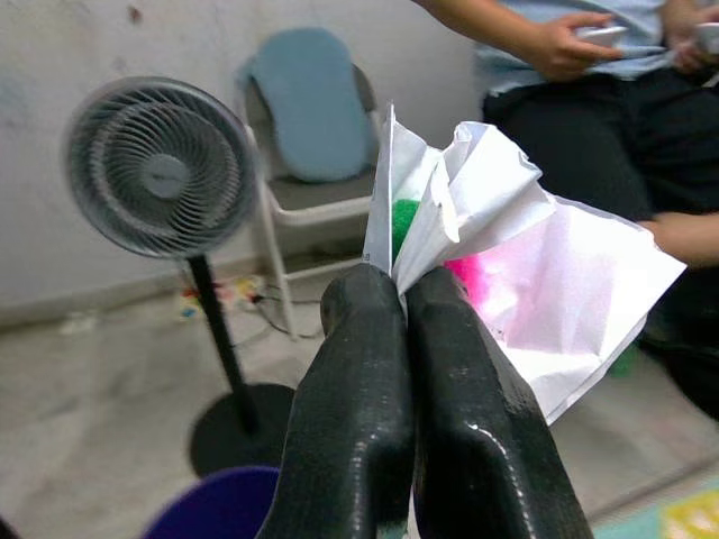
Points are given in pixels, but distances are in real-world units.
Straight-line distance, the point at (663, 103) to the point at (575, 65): 0.196 m.
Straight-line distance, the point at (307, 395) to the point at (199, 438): 1.077 m.
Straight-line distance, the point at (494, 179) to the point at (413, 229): 0.022 m.
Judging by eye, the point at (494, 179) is 0.099 m from the camera.
